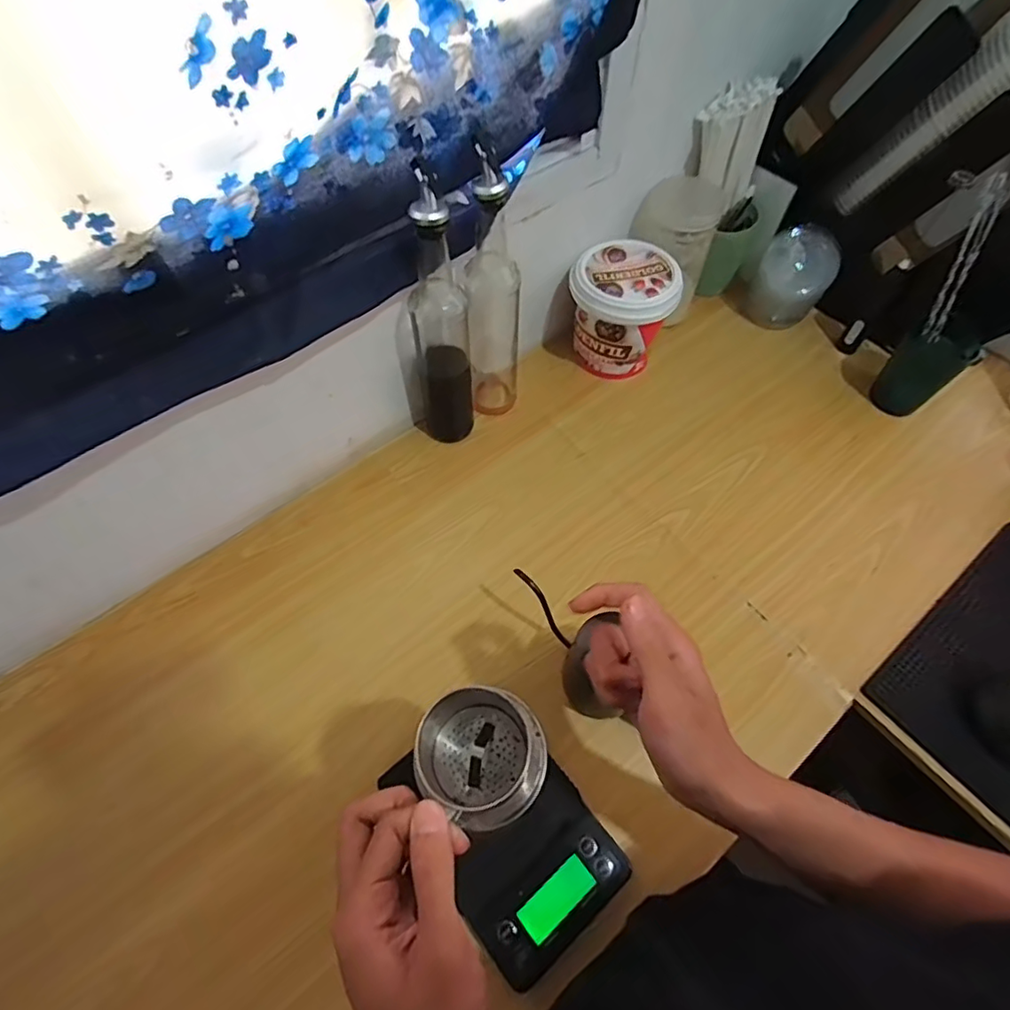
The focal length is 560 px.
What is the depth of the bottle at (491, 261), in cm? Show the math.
Opposite edges: (491, 147), (489, 415)
True size ≈ 29.2 cm
Apparent size = √((491 − 489)² + (415 − 147)²) = 268 px
Distance = focal length × true size / apparent size = 560 × 29.2 / 268 = 61.0 cm
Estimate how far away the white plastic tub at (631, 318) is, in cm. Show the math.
Opposite edges: (625, 239), (625, 378)
True size ≈ 17.9 cm
Apparent size = 378 − 239 = 139 px
Distance = focal length × true size / apparent size = 560 × 17.9 / 139 = 72.1 cm
